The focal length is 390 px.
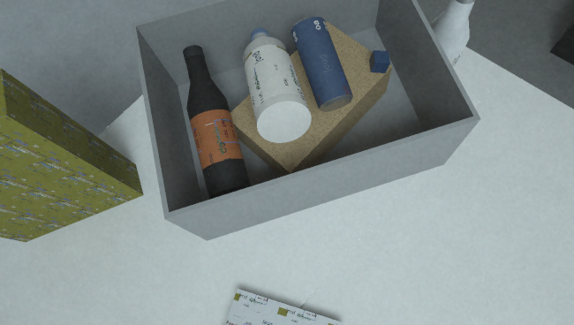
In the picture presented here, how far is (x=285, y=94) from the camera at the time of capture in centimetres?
47.4

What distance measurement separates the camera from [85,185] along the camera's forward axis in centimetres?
56.0

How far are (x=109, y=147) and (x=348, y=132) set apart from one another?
0.378 m

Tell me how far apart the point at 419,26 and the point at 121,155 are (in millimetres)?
495

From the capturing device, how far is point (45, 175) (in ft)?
1.647

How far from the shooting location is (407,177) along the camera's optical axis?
62.5 centimetres

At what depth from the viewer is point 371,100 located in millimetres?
637

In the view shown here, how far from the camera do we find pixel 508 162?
0.617 metres

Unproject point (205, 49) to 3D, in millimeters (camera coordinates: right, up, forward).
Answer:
(-136, 191, 654)

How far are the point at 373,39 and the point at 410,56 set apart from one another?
133 millimetres

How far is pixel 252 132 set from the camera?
58.6 cm

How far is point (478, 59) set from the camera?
686 millimetres

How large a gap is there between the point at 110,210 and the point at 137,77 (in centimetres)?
59.8

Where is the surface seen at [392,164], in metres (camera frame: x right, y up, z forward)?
(0.148, -0.003, 0.537)

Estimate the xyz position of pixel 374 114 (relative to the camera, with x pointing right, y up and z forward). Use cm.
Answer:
(15.3, 8.4, 66.5)

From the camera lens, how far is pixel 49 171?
0.498m
